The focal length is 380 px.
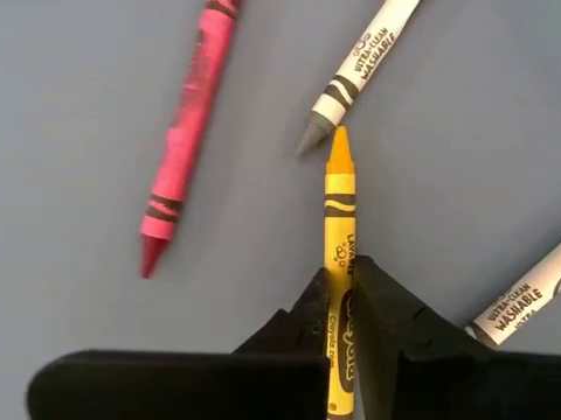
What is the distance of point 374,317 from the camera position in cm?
7.0

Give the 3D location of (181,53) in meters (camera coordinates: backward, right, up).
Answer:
(-0.114, -0.029, 0.047)

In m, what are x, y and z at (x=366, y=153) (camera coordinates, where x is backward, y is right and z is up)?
(-0.108, 0.025, 0.016)

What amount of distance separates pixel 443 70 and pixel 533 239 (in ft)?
0.176

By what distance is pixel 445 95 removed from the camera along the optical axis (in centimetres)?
10.5

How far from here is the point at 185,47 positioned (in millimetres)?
114

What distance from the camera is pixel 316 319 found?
69 millimetres

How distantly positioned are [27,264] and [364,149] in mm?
110

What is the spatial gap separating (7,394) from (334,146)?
0.426ft

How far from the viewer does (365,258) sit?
0.103m

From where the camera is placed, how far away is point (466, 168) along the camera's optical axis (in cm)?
10.5

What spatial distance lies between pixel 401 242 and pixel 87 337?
0.101 meters

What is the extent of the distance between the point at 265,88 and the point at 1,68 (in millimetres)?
85

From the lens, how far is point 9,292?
121 mm

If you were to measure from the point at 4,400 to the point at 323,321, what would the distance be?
4.66 inches

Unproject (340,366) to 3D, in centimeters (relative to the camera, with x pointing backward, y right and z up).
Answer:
(-9.5, 1.5, -4.0)

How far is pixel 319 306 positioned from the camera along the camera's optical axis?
0.244 feet

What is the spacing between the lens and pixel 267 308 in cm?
11.2
